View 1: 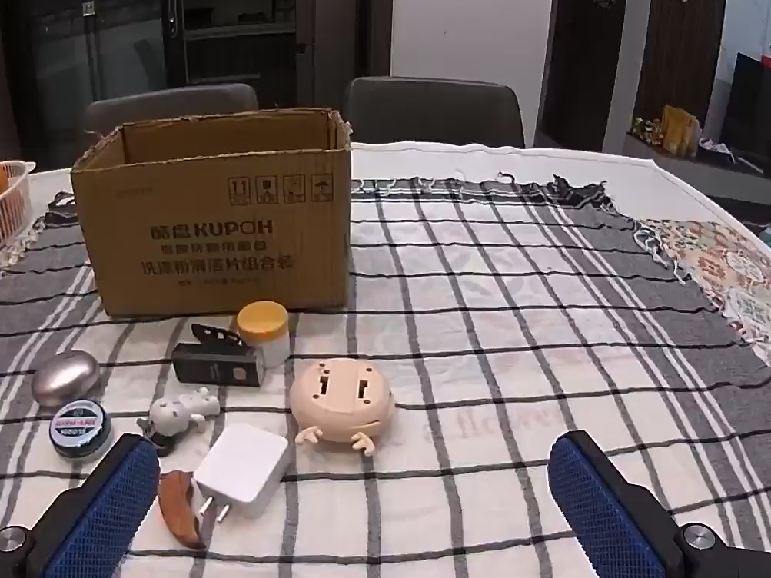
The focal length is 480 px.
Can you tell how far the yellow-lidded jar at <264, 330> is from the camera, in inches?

The yellow-lidded jar at <264, 330> is at a depth of 13.7 inches.

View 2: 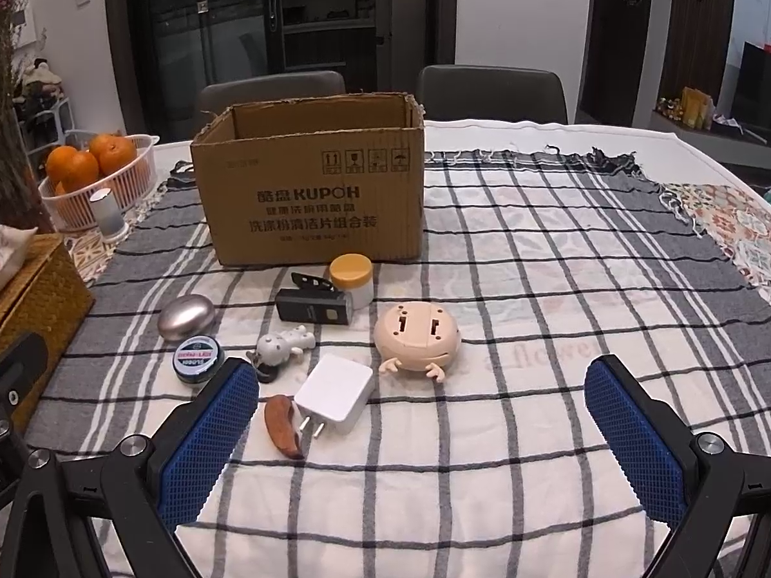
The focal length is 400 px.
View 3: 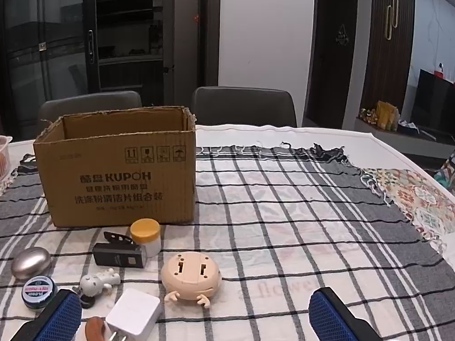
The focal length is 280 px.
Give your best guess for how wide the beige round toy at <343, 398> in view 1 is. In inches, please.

Edge to edge, the beige round toy at <343, 398> in view 1 spans 2.7 inches.

